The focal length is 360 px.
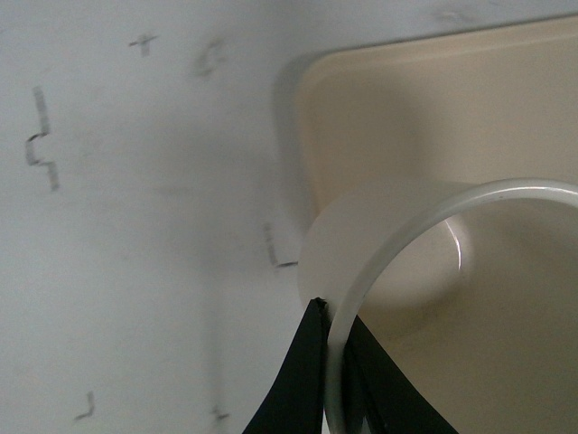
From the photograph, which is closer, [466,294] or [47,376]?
[466,294]

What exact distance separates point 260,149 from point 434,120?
12.0cm

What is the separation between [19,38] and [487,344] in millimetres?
332

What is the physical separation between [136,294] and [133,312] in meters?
0.012

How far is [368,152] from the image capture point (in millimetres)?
242

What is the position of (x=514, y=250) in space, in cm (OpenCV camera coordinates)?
(9.5, 1.2, 15.0)

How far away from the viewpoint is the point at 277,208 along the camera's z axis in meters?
0.239

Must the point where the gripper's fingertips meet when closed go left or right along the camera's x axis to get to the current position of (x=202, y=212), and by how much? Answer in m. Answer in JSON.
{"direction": "left", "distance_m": 0.066}

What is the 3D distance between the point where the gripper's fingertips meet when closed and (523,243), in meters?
0.097

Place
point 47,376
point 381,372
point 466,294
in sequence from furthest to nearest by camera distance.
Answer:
point 47,376 → point 466,294 → point 381,372

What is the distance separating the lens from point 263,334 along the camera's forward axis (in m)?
0.235

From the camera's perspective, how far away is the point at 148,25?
0.802 ft

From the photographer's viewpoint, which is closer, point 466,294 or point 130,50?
point 466,294

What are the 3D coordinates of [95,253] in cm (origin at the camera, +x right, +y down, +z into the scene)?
(-12.7, 2.1, 23.5)

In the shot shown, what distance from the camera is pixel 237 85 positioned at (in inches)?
9.57

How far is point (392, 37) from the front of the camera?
0.808 ft

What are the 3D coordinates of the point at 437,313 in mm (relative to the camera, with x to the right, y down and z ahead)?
(74, 45, 178)

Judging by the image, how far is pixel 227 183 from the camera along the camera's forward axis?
24.0cm

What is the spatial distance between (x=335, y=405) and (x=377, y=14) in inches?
9.99

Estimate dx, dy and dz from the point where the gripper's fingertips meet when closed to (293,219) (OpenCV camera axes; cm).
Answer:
(-0.6, -2.3, 13.8)

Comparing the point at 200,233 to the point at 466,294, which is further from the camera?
the point at 200,233

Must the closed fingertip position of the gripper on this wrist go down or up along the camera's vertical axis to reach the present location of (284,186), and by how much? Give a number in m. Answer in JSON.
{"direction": "up", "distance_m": 0.045}

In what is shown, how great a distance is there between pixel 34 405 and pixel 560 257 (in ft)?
0.983

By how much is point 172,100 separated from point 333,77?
0.110 m

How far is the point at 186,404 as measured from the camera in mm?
232

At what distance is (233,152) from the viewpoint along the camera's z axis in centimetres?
24.1

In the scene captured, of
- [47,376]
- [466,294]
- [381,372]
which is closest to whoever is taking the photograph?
[381,372]
